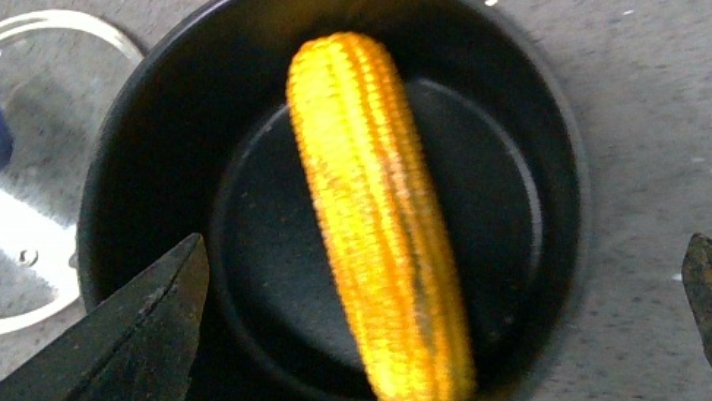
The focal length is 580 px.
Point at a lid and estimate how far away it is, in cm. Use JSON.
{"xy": [2, 283], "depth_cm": 28.9}
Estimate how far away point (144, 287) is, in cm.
8.4
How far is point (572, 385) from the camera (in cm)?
23.3
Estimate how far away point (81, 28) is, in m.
0.326
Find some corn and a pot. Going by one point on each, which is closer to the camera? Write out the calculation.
Corn: pixel (382, 227), depth ≈ 21.6 cm
Pot: pixel (198, 148), depth ≈ 25.7 cm
Comparison: 21.6 < 25.7
Closer to the camera: corn
